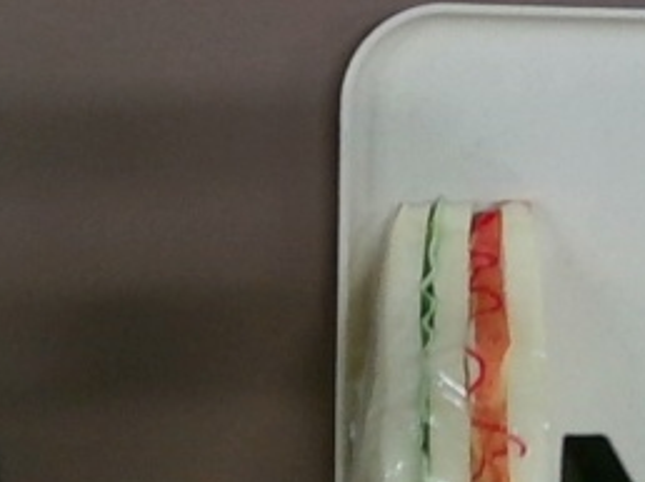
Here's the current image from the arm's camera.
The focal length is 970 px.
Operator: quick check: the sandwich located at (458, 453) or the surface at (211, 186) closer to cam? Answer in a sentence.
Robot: In this photo, of the sandwich located at (458, 453) and the surface at (211, 186), the one closer to the camera is the sandwich located at (458, 453).
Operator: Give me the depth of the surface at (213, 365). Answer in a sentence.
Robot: The range from the camera to the surface at (213, 365) is 36.7cm.
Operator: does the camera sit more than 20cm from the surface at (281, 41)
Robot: yes
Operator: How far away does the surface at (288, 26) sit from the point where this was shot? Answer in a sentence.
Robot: The camera depth at the surface at (288, 26) is 33.1cm.
